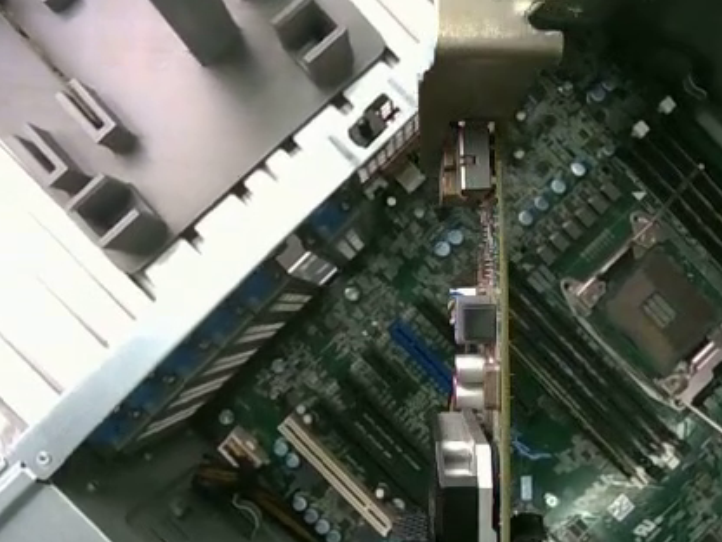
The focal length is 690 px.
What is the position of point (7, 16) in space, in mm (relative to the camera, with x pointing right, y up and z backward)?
(-202, 146, -427)

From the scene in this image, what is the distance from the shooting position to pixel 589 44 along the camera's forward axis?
39.1 cm

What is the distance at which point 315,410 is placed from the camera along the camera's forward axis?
0.387 meters

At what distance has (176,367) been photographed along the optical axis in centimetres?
28.6

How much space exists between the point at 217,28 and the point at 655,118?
249 mm

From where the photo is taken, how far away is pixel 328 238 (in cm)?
28.7

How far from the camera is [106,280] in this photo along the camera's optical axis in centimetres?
42.6

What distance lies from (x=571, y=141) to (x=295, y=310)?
0.183m

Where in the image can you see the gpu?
(478, 334)

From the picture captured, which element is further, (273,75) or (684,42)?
(273,75)

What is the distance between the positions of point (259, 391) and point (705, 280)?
0.265 m

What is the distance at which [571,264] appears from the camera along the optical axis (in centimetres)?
38.4

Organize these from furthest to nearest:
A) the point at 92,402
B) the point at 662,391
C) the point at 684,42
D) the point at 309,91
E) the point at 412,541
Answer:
the point at 309,91
the point at 662,391
the point at 684,42
the point at 92,402
the point at 412,541

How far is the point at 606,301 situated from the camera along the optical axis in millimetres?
380

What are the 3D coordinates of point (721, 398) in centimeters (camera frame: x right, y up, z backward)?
(21.0, -7.4, -37.4)

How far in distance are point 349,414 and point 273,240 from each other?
0.560ft

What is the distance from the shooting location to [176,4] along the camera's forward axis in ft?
1.145

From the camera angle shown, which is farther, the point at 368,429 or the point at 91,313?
the point at 91,313
